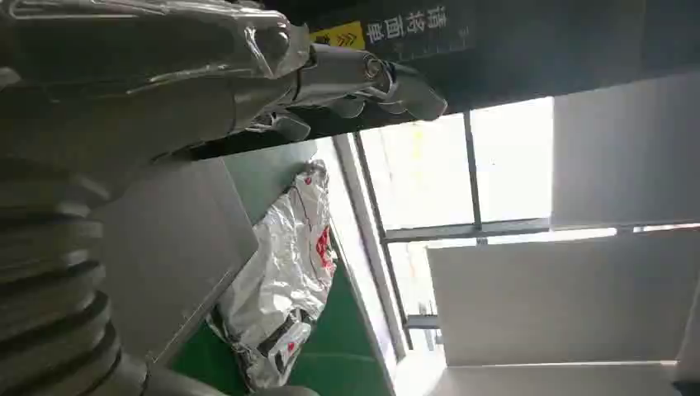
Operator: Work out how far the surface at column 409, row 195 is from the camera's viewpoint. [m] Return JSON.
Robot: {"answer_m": 2.98}
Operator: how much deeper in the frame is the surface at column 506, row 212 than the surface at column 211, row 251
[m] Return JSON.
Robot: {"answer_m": 2.36}
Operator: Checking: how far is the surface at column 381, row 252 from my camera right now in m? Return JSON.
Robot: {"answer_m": 3.28}
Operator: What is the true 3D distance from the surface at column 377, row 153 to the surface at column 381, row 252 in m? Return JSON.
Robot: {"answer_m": 0.95}
